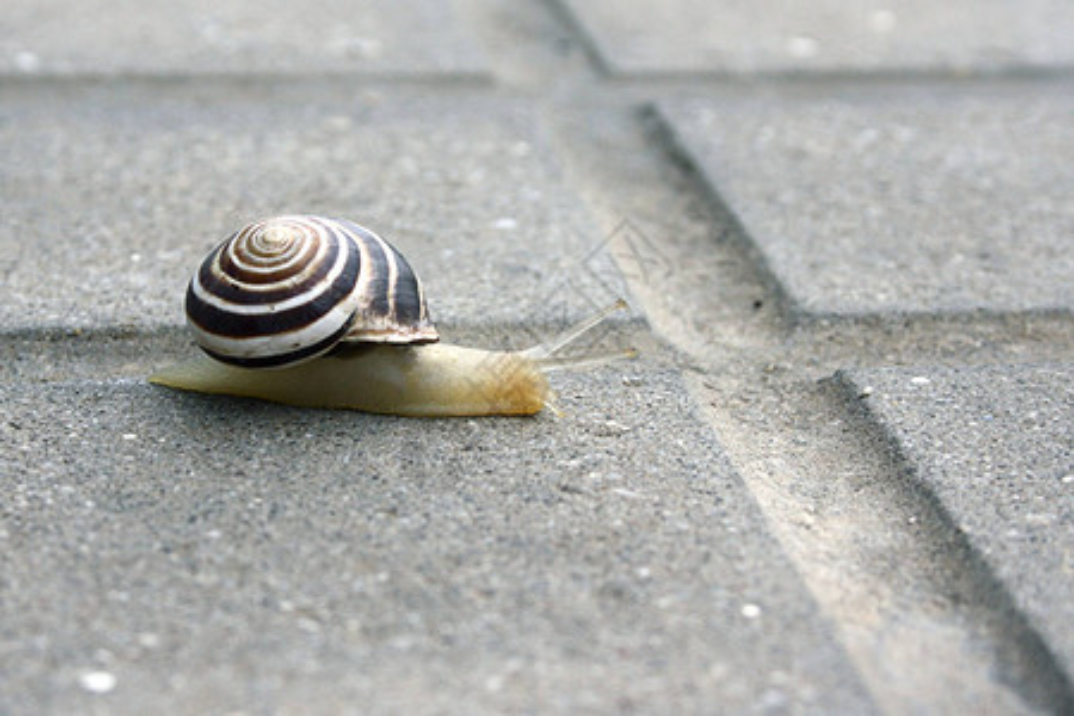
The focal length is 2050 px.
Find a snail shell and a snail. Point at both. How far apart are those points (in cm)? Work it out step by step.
Snail shell: pixel (304, 292), depth ≈ 19.2 cm
Snail: pixel (347, 330), depth ≈ 19.5 cm
Gap across the image ≈ 0.5 cm
Depth gap = 19.5 - 19.2 = 0.3 cm
Total distance = √(gap across the image² + depth gap²) = √(0.5² + 0.3²) = 0.6 cm
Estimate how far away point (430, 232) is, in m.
0.225
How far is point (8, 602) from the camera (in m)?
0.164
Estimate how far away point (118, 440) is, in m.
0.185
